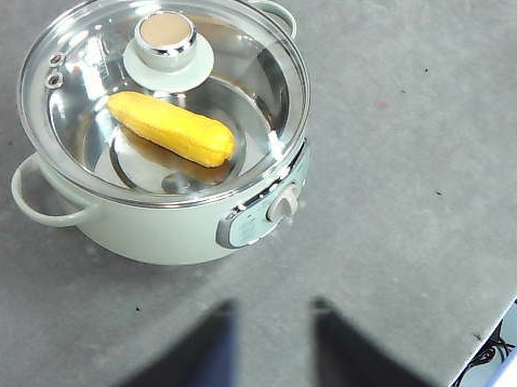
I'm trying to figure out which is smaller in real life, the corn or the pot at pixel column 156, row 240. Which is it?
Answer:
The corn.
If the lid were picked up and set down at the pot at pixel column 156, row 240, which way would it have moved across the image: left or right?
Answer:
Left.
Starting at the lid in the picture, would you move down or up to reach the corn?
Answer:
Down.
The corn remains still. In the picture, must the pot at pixel column 156, row 240 travel down or up to get to it?
Answer:
Up.
To sit in the horizontal centre of the image, should the corn move right or left?
Answer:
Right.
